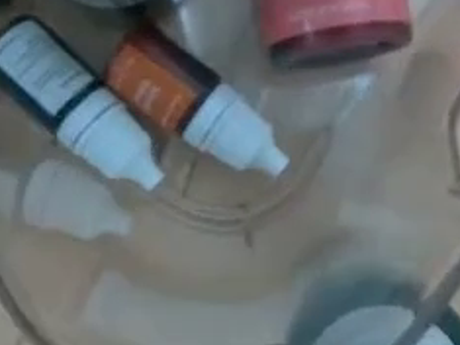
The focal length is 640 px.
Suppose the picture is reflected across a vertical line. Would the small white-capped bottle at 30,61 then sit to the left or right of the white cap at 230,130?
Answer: Right.
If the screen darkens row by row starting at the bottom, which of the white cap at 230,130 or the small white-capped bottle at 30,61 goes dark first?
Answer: The white cap.
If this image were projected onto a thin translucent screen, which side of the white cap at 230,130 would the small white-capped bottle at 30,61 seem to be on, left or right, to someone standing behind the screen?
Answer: Right.
